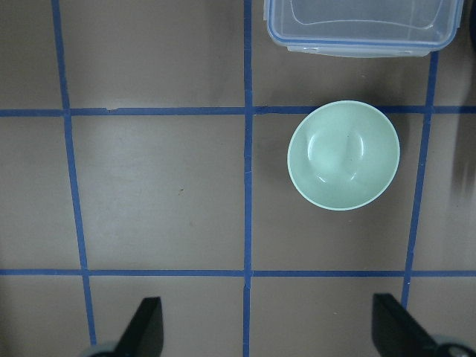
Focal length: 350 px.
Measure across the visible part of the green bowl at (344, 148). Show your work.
Physical size ≈ 13.5 cm
Opposite edges: (303, 196), (384, 115)
Size in pixels = √((384 - 303)² + (196 - 115)²) = 115 px
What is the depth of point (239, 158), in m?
0.478
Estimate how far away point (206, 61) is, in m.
0.449
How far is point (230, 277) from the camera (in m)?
0.520
